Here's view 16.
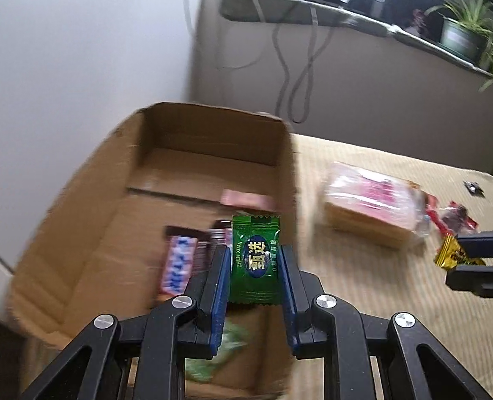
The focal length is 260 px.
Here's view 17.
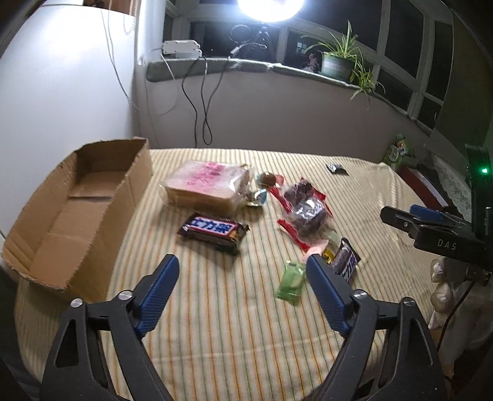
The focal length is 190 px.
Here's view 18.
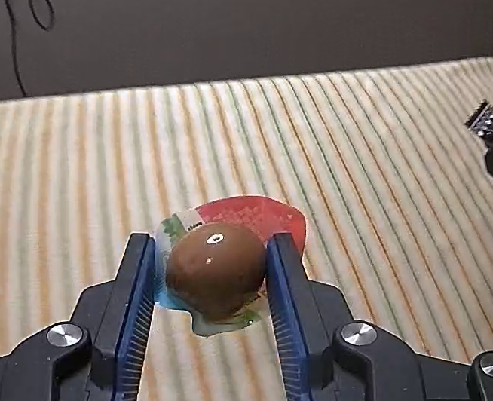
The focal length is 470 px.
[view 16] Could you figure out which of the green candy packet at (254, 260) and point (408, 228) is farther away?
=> point (408, 228)
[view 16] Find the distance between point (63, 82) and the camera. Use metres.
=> 0.168 m
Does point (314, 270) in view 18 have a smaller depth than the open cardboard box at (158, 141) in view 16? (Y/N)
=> Y
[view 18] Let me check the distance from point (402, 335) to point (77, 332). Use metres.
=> 0.150 m
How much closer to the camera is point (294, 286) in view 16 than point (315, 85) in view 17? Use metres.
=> 0.473 m
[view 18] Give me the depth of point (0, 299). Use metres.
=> 0.172 m
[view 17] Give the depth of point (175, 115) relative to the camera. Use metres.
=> 0.605 m
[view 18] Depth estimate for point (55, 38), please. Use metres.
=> 0.528 m
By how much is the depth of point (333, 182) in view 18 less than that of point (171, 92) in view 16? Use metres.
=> 0.230 m
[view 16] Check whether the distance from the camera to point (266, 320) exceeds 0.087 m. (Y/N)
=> Y
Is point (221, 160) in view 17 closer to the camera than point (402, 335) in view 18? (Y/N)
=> N
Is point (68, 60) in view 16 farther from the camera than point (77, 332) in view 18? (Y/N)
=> Y
